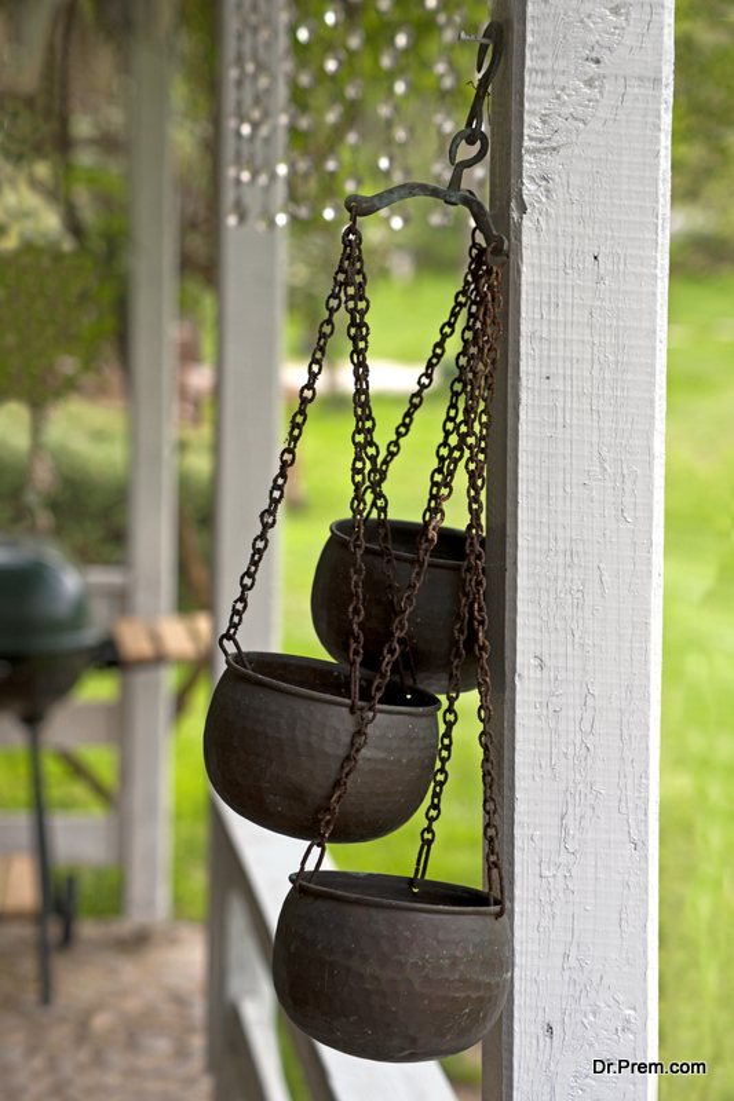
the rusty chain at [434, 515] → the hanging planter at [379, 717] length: 13.2 cm
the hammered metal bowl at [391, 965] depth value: 106.5 cm
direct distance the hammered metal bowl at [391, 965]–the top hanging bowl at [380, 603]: 24.4 cm
